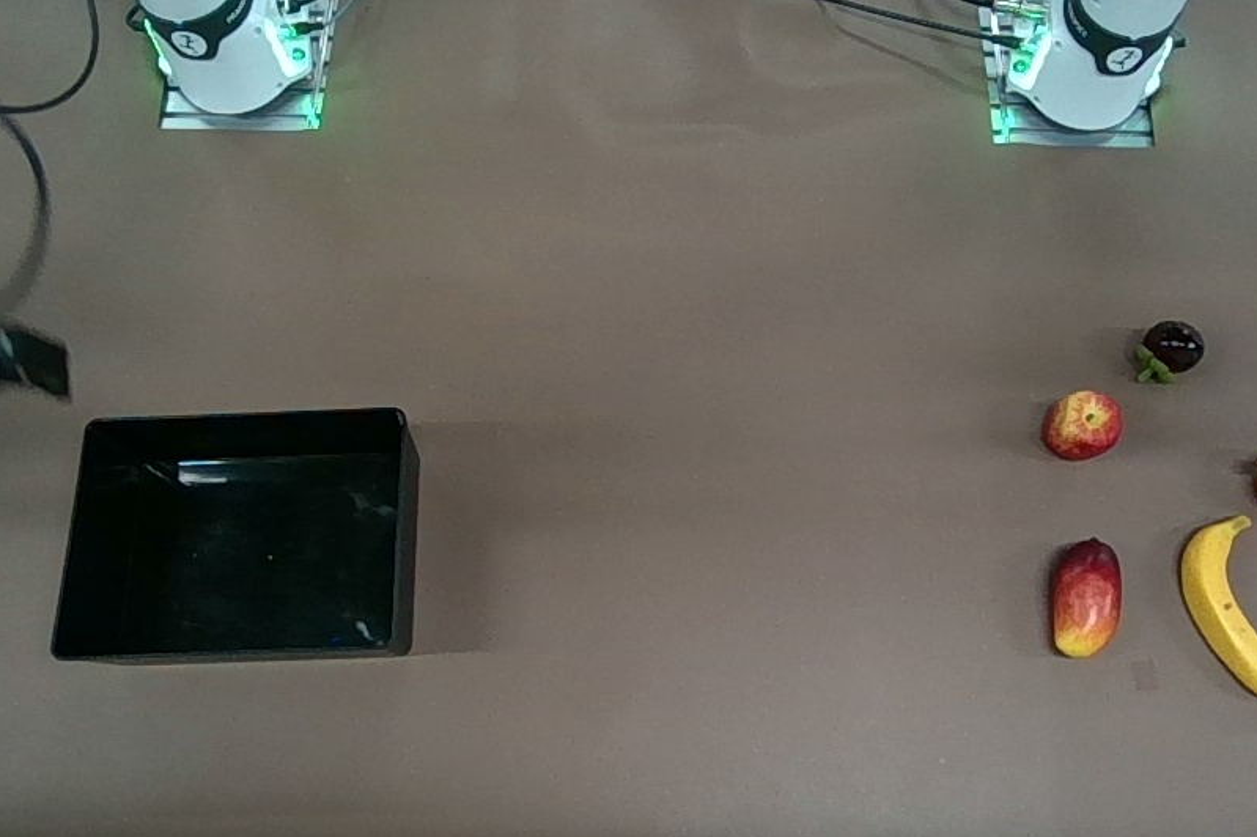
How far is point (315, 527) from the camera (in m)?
1.090
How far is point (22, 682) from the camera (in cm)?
104.4
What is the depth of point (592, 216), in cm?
121.8
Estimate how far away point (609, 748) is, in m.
1.021
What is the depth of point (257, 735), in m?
1.026
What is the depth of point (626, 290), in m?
1.188
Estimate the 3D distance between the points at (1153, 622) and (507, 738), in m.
0.675
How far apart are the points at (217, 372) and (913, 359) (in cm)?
78.3
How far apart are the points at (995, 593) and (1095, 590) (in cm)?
9.9
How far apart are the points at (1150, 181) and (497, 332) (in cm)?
80.1
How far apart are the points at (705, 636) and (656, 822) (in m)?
0.189
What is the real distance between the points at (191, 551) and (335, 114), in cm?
56.6
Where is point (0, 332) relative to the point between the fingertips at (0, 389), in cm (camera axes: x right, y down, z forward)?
6.1, -2.9, -9.7
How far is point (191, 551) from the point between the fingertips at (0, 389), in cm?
33.4
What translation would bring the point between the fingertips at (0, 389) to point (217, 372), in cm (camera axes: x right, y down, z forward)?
0.7, -5.2, 37.5
